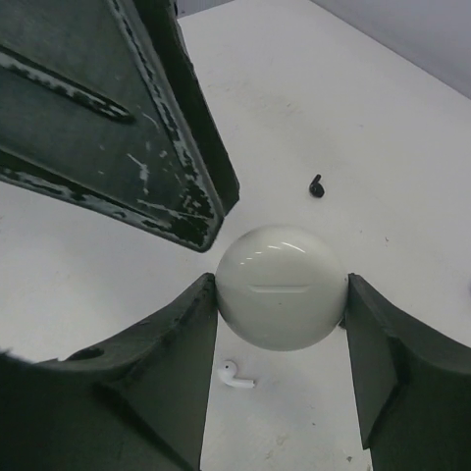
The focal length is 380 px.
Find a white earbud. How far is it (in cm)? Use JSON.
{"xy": [228, 370], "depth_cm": 31.1}
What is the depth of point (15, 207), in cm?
38.0
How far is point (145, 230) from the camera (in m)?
0.10
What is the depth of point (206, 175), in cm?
9.4
